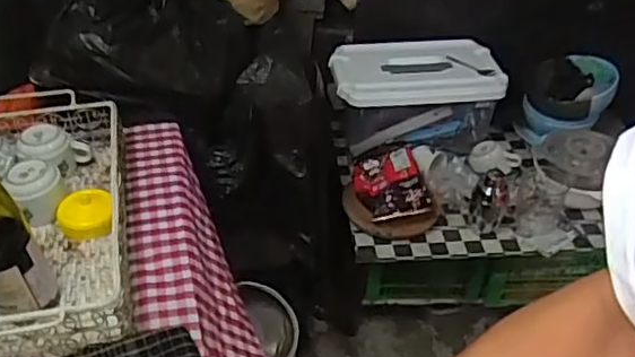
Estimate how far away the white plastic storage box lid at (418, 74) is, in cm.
146.5
